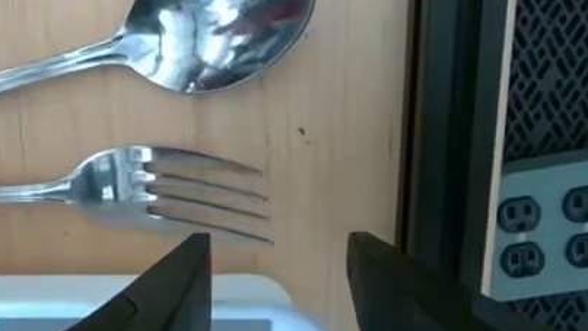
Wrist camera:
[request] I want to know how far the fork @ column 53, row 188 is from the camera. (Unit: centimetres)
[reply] I'd say 14.2 cm.
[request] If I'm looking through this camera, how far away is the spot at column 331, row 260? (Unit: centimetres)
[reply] Depth: 15.1 cm.
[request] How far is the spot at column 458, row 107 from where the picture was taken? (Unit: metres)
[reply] Depth: 0.128 m.
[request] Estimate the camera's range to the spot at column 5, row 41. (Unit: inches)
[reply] It's 5.3 in away.
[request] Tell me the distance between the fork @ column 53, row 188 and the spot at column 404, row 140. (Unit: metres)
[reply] Just about 0.110 m.
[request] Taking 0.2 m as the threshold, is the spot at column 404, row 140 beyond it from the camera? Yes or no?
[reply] no
